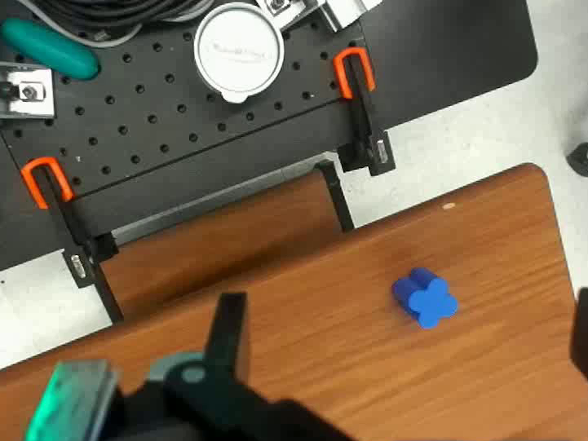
1. Tell me how far into the scene the spot at (267,272) sits, measured from the camera. Measure in mm.
Approximately 518 millimetres.
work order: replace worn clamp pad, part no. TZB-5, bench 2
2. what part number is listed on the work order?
TZB-5
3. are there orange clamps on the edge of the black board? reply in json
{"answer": "yes"}
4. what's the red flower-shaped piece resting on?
it's blue, and it's on the wooden table
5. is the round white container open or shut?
it looks shut, with its lid on.
6. camera to the blue block near (428,298) distance pls
Measure in mm.
Approximately 499 millimetres.
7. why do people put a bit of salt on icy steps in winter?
salt lowers the freezing point of water, so the ice melts and the steps are less slippery.
